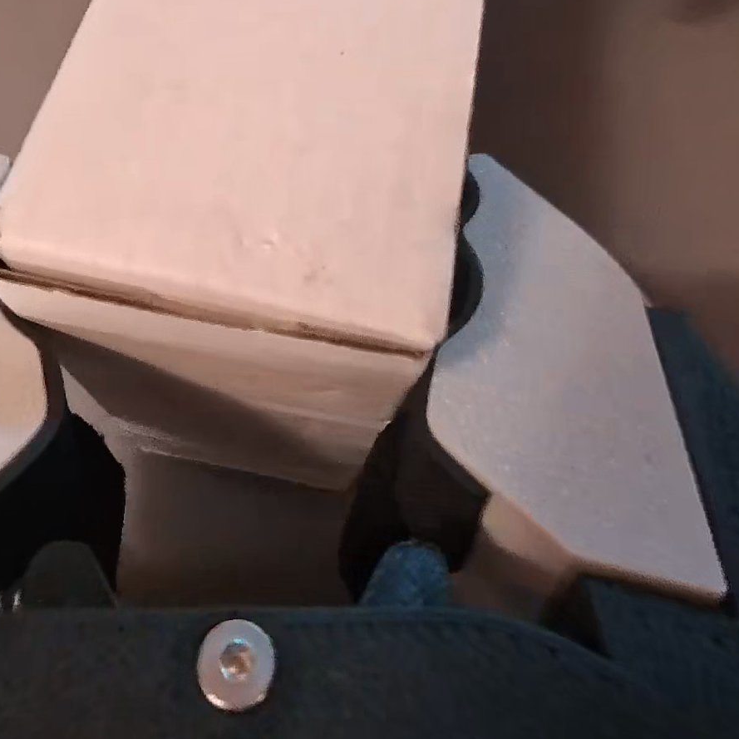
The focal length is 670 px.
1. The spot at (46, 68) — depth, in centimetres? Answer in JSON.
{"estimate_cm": 19.0}
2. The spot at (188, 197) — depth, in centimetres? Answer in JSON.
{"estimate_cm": 7.0}
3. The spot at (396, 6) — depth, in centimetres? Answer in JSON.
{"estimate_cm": 8.0}
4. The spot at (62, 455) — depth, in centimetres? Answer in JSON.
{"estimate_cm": 7.3}
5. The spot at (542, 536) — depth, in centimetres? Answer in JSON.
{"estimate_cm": 7.1}
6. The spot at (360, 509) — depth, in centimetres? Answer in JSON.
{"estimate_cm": 16.6}
